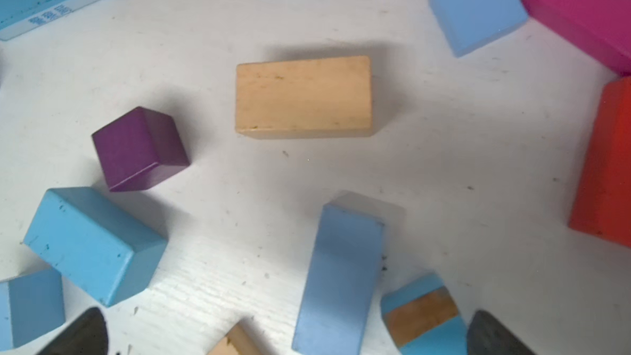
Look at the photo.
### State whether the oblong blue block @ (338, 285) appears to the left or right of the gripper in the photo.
right

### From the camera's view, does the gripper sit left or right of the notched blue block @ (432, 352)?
left

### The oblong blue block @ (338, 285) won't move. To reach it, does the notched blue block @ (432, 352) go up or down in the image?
up

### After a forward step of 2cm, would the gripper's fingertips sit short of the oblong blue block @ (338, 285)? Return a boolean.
true

